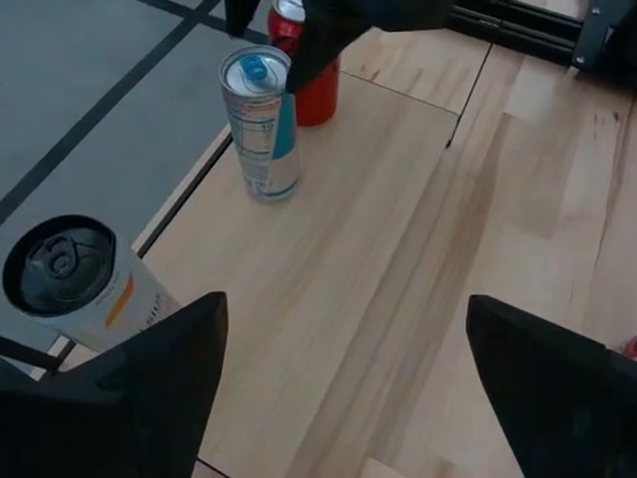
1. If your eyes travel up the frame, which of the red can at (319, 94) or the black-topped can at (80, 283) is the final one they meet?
the red can
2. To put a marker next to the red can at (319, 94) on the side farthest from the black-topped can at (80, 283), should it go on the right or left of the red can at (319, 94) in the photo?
right
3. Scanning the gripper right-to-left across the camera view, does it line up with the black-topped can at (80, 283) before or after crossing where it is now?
after
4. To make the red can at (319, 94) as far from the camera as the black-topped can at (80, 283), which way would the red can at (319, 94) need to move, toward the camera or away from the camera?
toward the camera
